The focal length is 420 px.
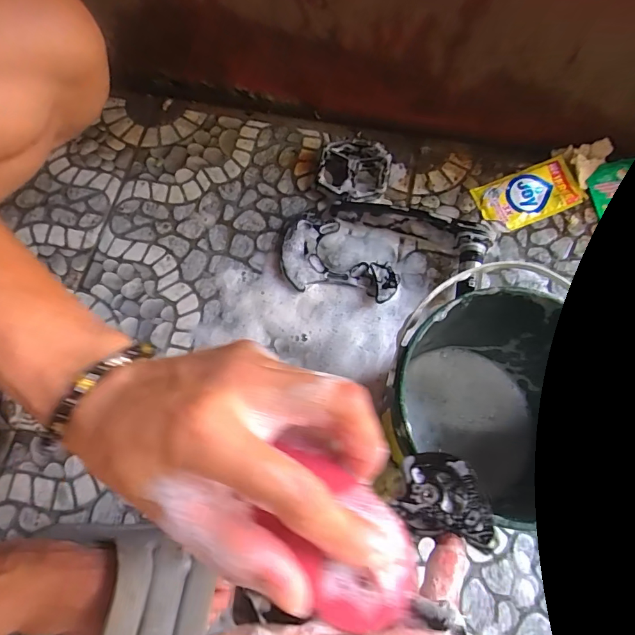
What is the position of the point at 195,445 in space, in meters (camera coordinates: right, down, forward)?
(-0.047, 0.049, 0.163)

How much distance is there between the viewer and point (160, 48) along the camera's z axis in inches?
23.20

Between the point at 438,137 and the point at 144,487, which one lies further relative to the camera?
the point at 438,137

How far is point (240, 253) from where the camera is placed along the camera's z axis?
57.3 centimetres

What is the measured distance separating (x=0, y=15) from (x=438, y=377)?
0.51 meters

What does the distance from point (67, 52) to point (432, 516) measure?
448mm

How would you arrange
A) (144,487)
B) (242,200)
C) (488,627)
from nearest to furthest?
1. (144,487)
2. (488,627)
3. (242,200)

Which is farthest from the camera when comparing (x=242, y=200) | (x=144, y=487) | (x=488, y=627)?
(x=242, y=200)

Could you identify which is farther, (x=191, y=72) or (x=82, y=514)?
(x=191, y=72)

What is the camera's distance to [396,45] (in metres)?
0.52

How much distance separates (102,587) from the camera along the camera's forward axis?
37.5 centimetres

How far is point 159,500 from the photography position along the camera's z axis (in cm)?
17.8

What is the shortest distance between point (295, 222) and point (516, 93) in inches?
12.86

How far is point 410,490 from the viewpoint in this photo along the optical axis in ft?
0.84

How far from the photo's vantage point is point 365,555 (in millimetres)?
174

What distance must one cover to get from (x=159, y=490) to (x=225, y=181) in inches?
20.08

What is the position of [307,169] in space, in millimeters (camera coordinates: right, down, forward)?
(-14, -214, 612)

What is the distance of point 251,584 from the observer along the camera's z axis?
0.17 m

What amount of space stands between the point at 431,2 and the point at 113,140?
0.47 meters

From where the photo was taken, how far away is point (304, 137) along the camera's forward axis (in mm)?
636

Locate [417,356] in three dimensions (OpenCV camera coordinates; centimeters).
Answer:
(11.5, 4.4, 48.3)

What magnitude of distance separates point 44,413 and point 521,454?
0.44 metres

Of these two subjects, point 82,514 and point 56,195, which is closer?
point 82,514
